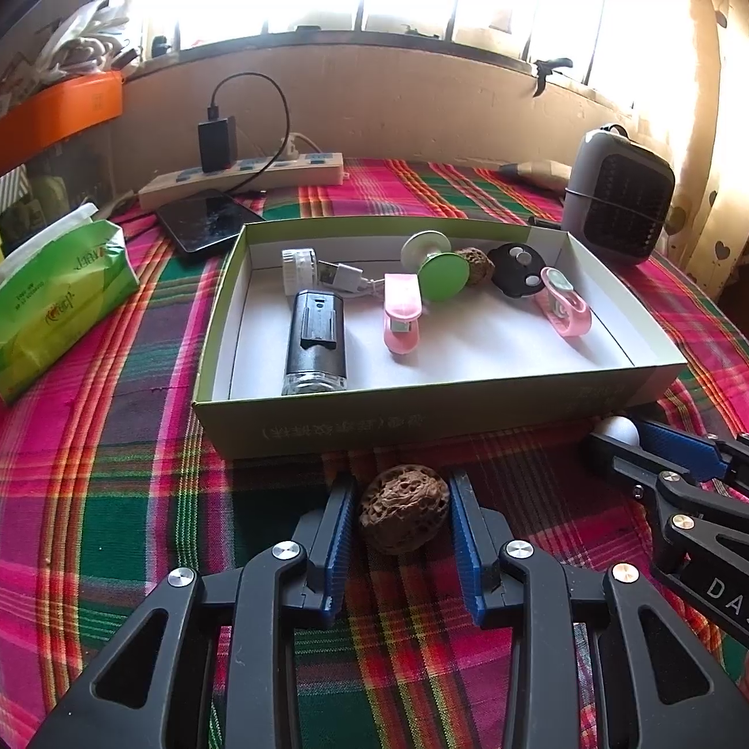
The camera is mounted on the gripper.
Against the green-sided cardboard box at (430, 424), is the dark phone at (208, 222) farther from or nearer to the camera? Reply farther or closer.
farther
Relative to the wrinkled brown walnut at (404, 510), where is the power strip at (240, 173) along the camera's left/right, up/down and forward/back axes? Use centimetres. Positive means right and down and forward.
(-17.8, -27.5, +21.0)
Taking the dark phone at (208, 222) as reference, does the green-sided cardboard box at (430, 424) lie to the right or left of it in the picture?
right
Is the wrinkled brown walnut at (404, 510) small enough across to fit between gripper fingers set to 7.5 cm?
Yes.
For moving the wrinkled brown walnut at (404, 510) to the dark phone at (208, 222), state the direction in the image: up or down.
up
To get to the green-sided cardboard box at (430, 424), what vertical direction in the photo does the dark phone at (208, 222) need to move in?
down
